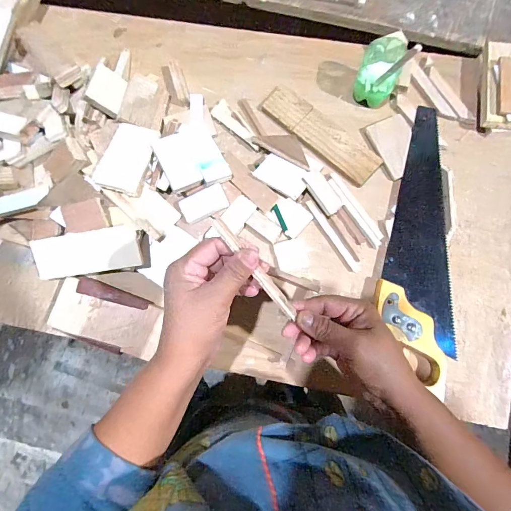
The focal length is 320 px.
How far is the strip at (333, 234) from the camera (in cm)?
46.1
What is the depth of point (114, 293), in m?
0.430
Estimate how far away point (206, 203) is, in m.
0.451
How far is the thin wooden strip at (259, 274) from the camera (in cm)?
29.5
